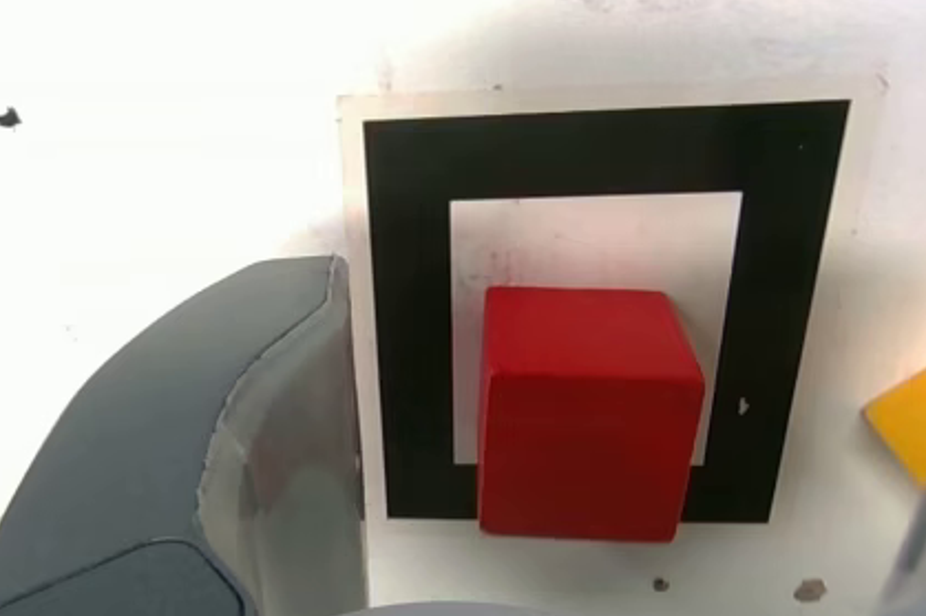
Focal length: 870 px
[request] Is the 90 millimetres opening of the gripper wide enough for the red cube at (591, 372)?
[reply] yes
[request] I'm trying to figure out the layout here. Is the yellow cube at (913, 416) on the left or the right of the red cube at (591, 372) in the photo?
[reply] right
